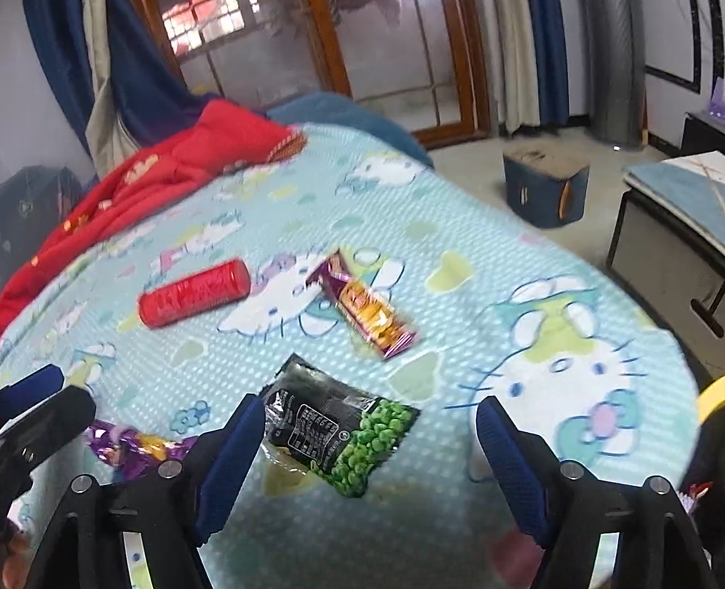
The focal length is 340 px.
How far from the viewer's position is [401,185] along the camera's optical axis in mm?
314

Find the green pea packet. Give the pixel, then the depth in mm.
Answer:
(341,438), 132 mm

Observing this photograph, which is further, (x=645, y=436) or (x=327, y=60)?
(x=327, y=60)

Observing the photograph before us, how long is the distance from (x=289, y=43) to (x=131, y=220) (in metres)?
1.48

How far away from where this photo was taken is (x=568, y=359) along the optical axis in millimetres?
144

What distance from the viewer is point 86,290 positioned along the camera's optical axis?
0.36 m

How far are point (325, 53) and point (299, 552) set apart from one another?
1.87 metres

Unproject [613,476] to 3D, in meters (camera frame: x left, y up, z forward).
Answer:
(-0.104, -0.074, 0.095)

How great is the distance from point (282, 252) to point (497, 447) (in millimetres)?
232

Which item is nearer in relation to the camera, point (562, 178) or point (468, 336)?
point (468, 336)

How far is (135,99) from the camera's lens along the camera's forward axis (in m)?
0.98

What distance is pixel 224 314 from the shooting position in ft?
0.79

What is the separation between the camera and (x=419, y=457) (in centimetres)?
13.3

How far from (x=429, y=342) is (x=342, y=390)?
0.193 feet

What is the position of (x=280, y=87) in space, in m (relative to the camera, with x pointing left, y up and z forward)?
(0.434, 1.094, 1.506)

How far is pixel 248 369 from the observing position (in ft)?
0.64

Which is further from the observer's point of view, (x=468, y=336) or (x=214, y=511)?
(x=468, y=336)

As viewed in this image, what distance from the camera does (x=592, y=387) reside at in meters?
0.13
